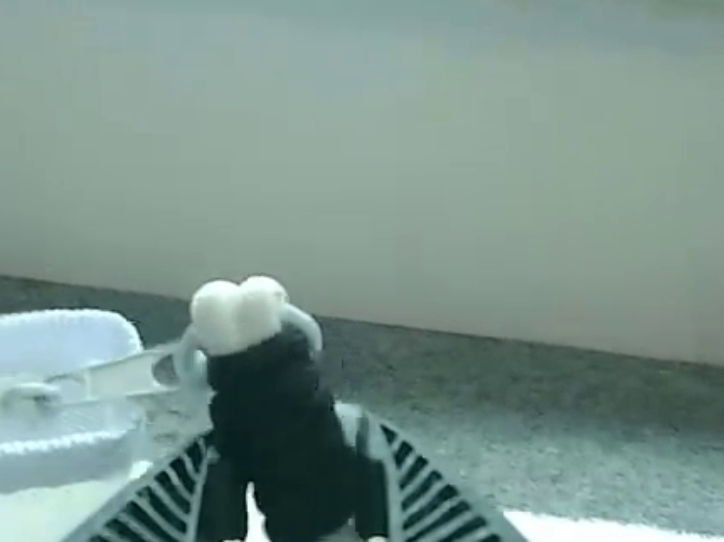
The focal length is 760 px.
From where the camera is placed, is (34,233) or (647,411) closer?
(647,411)

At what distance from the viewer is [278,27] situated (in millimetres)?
451

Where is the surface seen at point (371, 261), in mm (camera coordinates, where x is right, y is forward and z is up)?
(6, 517, 6)

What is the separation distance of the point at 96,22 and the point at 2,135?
10.3 centimetres

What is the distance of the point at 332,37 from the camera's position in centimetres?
45.2

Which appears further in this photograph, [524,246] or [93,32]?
[524,246]

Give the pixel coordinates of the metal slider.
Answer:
(88, 382)

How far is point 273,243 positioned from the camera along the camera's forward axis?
51.5 cm

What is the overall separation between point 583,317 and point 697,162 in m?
0.12

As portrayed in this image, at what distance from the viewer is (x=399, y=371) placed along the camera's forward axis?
487 mm

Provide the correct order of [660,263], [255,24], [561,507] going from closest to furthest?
[561,507] → [255,24] → [660,263]

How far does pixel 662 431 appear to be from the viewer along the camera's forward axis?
45.7cm

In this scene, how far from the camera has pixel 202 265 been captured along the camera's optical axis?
52.6 cm

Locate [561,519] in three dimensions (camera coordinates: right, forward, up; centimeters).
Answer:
(10.0, 38.1, -12.5)

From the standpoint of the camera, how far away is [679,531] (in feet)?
1.25

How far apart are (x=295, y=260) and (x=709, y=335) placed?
287 mm

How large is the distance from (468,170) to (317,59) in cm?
11.7

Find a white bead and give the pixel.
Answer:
(234,307)

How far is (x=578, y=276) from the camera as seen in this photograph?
51.4 centimetres
